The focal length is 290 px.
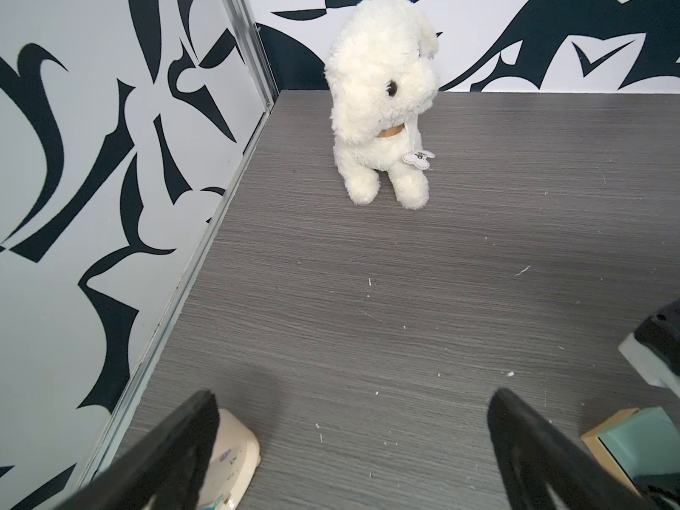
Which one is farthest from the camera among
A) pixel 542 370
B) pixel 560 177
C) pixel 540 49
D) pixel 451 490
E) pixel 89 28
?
pixel 540 49

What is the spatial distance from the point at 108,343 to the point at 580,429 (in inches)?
21.02

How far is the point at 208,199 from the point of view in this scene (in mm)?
508

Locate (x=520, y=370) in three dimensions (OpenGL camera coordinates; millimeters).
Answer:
(187, -111, -294)

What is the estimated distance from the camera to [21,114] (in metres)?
0.27

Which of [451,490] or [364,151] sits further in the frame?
[364,151]

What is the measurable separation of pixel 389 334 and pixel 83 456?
15.75 inches

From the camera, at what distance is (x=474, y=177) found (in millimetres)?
421

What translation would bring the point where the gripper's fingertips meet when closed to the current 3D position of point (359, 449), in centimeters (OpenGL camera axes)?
(1.7, -13.0, -18.7)

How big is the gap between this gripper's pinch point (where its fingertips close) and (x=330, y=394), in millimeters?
234

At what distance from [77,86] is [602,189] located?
25.75 inches

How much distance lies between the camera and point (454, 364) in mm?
306

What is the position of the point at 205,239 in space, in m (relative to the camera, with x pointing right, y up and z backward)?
(-0.230, 0.027, -0.496)

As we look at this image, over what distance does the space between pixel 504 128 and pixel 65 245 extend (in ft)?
2.04

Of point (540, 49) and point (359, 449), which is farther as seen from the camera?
point (540, 49)

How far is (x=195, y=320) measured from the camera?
0.38 m

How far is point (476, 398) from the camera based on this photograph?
0.947ft

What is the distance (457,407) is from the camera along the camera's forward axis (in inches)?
11.30

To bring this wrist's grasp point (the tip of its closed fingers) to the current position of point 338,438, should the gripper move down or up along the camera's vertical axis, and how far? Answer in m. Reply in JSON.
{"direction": "down", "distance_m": 0.124}

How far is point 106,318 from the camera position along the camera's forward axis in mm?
371

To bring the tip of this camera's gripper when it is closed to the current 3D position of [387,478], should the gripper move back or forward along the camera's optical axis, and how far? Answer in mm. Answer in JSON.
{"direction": "forward", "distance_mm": 174}

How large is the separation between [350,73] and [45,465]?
1.656 feet

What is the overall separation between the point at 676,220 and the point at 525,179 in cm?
17.5

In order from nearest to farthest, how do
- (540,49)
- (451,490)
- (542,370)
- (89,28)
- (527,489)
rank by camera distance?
(527,489)
(451,490)
(542,370)
(89,28)
(540,49)

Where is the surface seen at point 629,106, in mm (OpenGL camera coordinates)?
(477, 230, -447)

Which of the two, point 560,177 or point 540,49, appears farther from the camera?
point 540,49

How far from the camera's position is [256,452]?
0.28 meters
